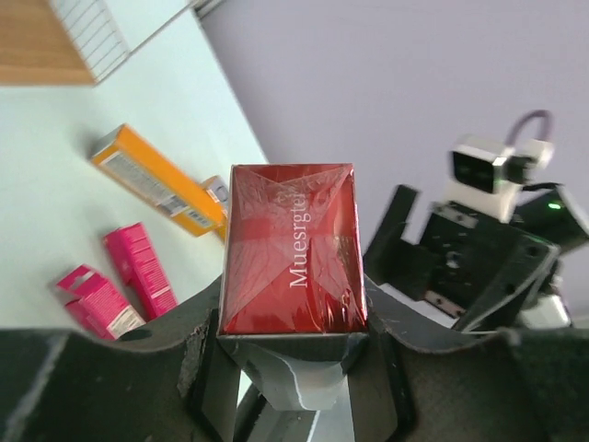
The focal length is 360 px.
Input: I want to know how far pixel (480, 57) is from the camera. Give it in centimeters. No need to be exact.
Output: approx. 74 centimeters
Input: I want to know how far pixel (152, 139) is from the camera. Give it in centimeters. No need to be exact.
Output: approx. 54 centimeters
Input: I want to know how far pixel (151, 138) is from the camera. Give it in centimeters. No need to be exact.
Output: approx. 54 centimeters
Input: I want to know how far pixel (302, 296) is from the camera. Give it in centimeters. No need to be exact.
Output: approx. 9 centimeters
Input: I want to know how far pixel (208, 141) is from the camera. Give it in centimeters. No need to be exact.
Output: approx. 67 centimeters
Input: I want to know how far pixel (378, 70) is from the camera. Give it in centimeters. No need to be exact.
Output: approx. 80 centimeters
